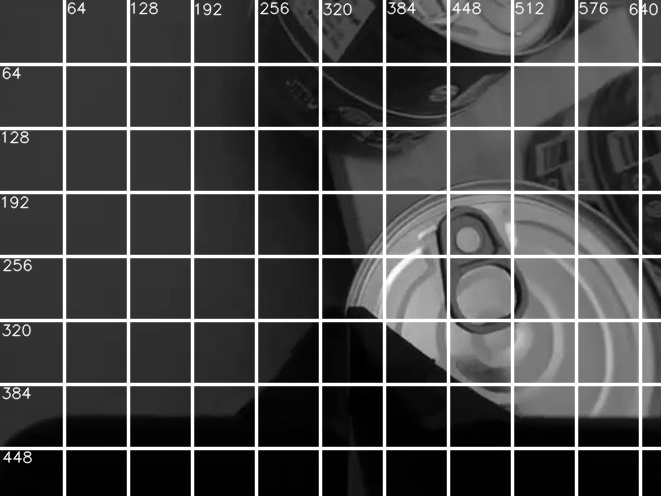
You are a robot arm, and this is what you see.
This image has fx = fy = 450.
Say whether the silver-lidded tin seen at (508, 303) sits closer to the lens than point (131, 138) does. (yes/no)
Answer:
Yes.
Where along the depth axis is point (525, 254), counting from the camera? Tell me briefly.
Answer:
The camera is separated from point (525, 254) by 5.2 in.
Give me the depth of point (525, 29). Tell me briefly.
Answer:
Point (525, 29) has a depth from the camera of 4.6 in.
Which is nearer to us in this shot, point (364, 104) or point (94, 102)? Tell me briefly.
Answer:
Of point (364, 104) and point (94, 102), nearest the camera position is point (364, 104).
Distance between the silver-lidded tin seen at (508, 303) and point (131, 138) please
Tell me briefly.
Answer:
Point (131, 138) lies at a distance from the silver-lidded tin seen at (508, 303) of about 5.7 in.
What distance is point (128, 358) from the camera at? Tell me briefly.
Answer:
Measured from the camera, point (128, 358) is 5.9 in away.
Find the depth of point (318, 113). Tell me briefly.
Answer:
The z-distance from the camera to point (318, 113) is 5.2 in.
